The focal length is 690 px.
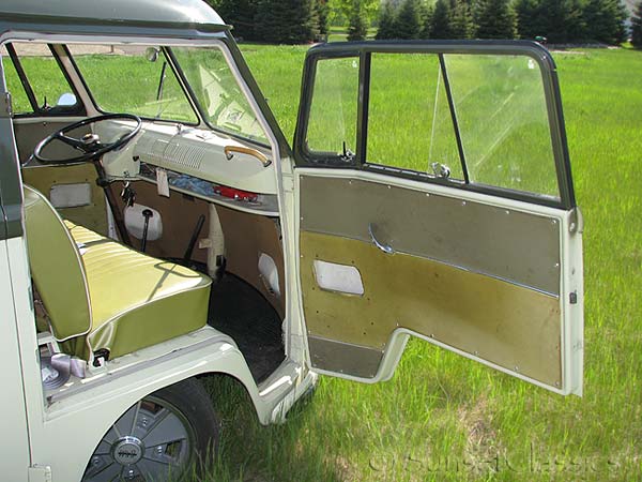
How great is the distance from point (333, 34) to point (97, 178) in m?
50.4

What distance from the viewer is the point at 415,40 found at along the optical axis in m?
2.38

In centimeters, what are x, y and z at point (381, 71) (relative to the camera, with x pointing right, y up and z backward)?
(23, 64, -260)

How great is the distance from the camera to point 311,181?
2.71 metres

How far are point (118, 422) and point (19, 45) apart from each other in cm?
260

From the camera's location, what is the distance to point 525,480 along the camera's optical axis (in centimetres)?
276

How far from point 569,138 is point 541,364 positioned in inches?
359

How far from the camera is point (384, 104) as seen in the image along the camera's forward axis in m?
3.02

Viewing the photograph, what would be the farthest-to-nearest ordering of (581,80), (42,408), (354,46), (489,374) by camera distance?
(581,80) → (489,374) → (354,46) → (42,408)

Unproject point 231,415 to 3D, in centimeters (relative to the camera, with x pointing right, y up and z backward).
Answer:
(-40, -78, -311)

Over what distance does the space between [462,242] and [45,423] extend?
1475mm

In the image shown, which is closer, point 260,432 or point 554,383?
point 554,383

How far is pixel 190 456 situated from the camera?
264cm

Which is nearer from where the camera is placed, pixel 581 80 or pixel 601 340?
pixel 601 340

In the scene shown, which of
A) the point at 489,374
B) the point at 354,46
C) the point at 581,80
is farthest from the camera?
the point at 581,80

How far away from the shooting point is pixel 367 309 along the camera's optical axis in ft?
8.91

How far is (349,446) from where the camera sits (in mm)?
2939

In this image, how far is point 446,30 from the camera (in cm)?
4512

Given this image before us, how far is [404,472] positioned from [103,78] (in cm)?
291

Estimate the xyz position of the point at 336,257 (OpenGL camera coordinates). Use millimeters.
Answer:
(61, -65, -2713)

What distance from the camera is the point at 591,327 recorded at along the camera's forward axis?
13.1 feet

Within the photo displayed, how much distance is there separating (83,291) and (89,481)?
0.74 meters
